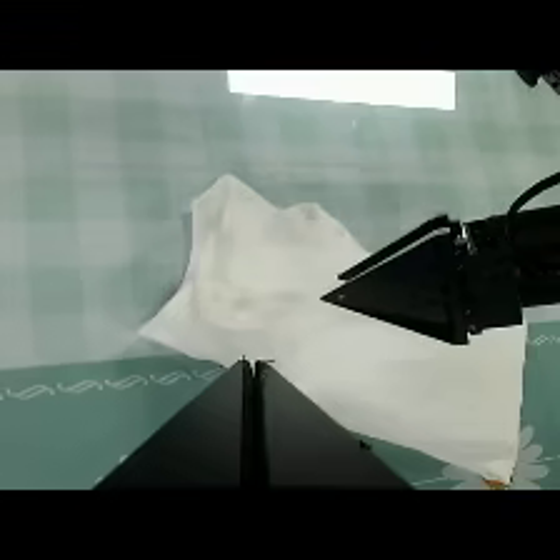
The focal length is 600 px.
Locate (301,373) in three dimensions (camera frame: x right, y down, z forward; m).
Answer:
(0.034, 0.071, 0.506)

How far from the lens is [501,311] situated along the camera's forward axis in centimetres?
32.7

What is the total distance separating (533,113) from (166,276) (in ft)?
1.598

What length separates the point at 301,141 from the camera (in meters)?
0.575

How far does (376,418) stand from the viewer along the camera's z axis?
0.518 m

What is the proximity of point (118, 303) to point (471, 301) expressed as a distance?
10.48 inches

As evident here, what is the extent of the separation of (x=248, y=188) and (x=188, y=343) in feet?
0.507

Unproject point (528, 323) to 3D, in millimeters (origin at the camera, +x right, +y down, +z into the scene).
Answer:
(270, 34, 606)

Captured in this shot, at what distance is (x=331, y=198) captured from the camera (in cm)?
56.8

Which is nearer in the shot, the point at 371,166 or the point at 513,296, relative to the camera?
the point at 513,296

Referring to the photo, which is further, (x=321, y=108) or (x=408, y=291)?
(x=321, y=108)

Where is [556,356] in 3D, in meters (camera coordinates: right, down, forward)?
(0.297, 0.067, 0.605)

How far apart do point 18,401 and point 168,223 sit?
0.182m

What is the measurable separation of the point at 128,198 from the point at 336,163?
206mm

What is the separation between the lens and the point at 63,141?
0.491m

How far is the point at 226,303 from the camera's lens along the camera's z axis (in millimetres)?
499

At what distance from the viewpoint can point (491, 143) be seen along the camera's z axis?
2.173 feet

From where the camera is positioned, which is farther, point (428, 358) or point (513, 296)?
point (428, 358)

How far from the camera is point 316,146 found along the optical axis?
1.901 feet

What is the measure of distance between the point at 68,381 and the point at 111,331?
0.160 feet

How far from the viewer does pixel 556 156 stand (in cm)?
69.2
